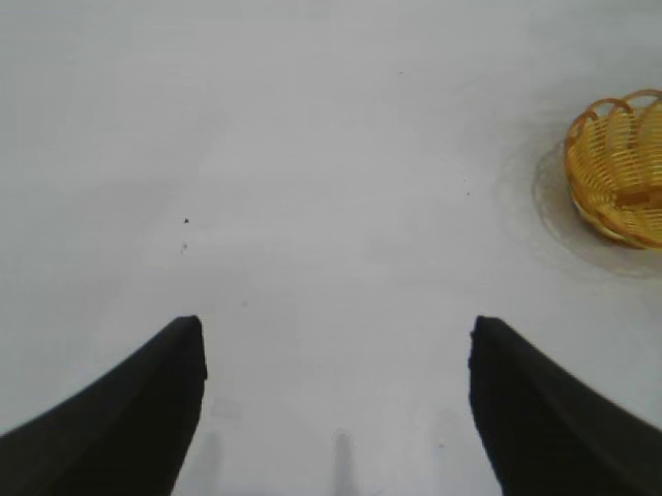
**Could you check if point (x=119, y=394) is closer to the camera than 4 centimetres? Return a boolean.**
false

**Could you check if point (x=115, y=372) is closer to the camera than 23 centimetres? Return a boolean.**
true

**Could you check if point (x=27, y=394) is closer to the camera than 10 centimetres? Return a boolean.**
false

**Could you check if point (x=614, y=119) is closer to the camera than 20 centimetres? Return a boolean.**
false

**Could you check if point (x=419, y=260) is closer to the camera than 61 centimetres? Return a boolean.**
true

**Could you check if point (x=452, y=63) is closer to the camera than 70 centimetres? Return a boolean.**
true

